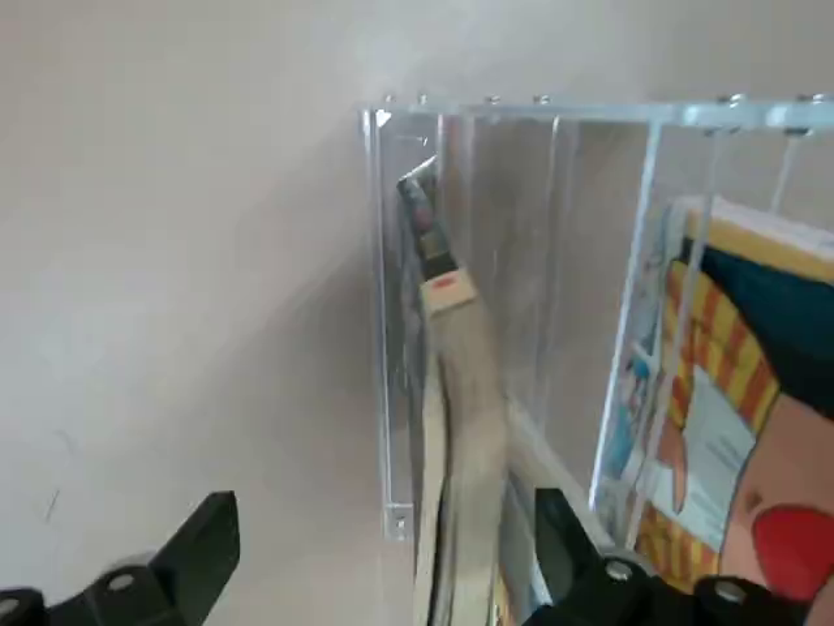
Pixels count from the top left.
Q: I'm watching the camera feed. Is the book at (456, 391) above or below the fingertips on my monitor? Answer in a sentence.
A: The book at (456, 391) appears above the fingertips in the shot.
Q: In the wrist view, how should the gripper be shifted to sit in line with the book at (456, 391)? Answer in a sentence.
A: To aim the arm at the book at (456, 391), jog it 17 millimetres to the right and 42 millimetres up.
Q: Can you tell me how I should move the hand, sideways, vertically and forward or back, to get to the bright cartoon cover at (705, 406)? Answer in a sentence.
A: The three-part move needed to put the fingertips on the bright cartoon cover at (705, 406) is 84 millimetres to the right, 33 millimetres up and 20 millimetres back.
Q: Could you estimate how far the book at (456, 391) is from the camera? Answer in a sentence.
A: The book at (456, 391) appears at a camera distance of 115 millimetres.
